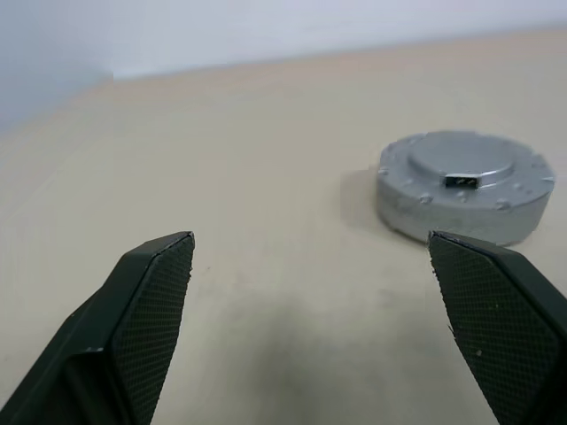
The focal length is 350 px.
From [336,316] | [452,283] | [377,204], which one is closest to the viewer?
[452,283]

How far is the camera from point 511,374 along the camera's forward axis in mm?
67

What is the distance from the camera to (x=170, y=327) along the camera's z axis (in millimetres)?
81

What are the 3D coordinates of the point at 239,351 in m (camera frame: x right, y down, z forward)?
(-0.018, 0.056, 0.141)

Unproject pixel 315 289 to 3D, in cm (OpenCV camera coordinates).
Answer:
(1.5, 3.6, 16.6)

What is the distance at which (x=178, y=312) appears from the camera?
8.8cm

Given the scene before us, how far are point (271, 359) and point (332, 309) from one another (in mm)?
35

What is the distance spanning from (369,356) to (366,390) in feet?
0.048

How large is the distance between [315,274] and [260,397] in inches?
2.66

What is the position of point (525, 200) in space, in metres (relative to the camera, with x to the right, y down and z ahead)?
(0.112, -0.006, 0.160)

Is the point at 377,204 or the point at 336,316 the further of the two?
the point at 377,204

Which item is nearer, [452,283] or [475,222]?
[452,283]

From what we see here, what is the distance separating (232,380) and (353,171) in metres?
0.167

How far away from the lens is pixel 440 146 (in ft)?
0.641

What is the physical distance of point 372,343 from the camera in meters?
0.135

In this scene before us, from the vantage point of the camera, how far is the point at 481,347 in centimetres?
7.6

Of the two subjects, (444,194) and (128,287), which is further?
(444,194)

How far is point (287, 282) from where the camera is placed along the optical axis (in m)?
0.172

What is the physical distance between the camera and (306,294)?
165mm

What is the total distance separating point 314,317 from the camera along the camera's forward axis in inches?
6.02

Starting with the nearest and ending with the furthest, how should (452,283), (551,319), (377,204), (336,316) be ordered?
(551,319) < (452,283) < (336,316) < (377,204)

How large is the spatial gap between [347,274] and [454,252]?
87mm

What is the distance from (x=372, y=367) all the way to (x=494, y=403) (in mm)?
57
